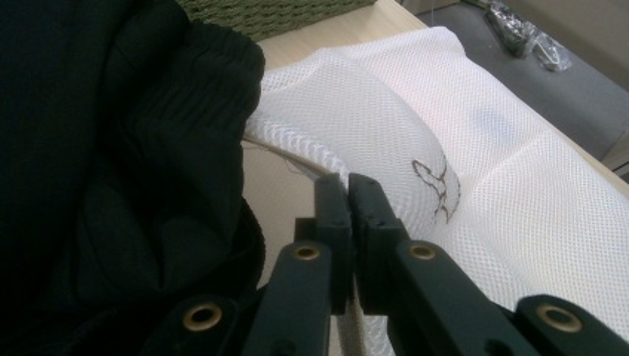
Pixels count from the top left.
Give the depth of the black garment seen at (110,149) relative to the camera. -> 11.1 cm
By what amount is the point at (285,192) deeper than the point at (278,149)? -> 9.3 cm
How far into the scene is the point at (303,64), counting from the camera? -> 29.9 cm
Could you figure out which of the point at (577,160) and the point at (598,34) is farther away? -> the point at (598,34)
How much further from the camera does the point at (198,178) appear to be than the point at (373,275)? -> 2.7 cm
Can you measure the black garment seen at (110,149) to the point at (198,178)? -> 3.5 cm
